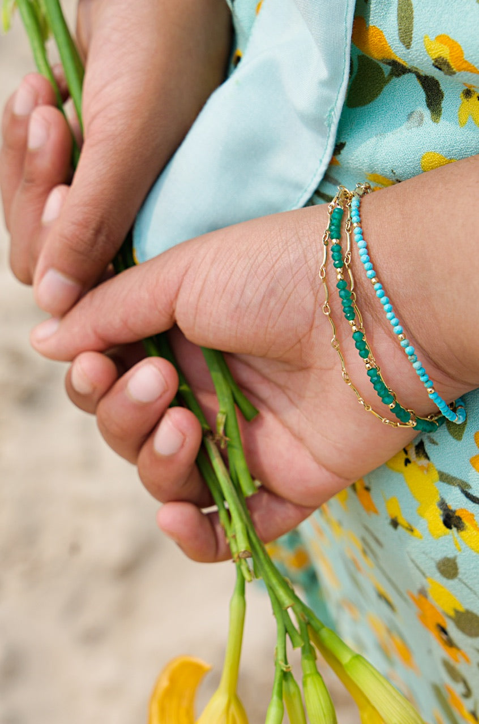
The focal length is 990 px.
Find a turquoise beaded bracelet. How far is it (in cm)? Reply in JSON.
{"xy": [392, 317], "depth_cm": 23.8}
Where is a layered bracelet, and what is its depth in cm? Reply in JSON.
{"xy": [356, 318], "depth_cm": 24.7}
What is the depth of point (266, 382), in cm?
29.5
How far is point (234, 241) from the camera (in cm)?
26.2
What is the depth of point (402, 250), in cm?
23.3
